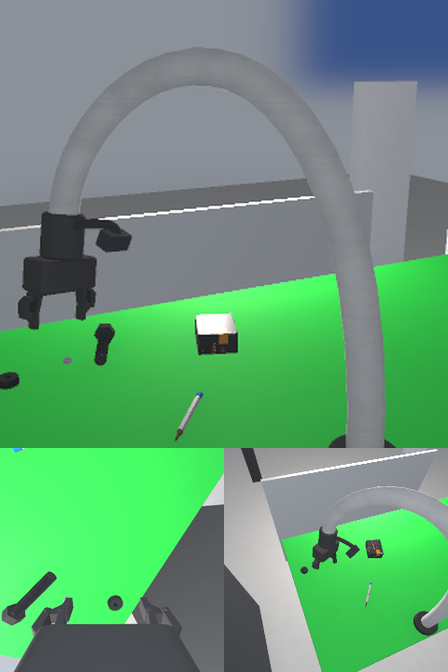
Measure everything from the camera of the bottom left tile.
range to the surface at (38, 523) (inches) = 8.0
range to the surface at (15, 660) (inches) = 21.4
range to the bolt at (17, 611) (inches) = 8.4
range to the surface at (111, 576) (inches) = 10.4
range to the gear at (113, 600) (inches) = 10.6
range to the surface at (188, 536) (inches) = 25.7
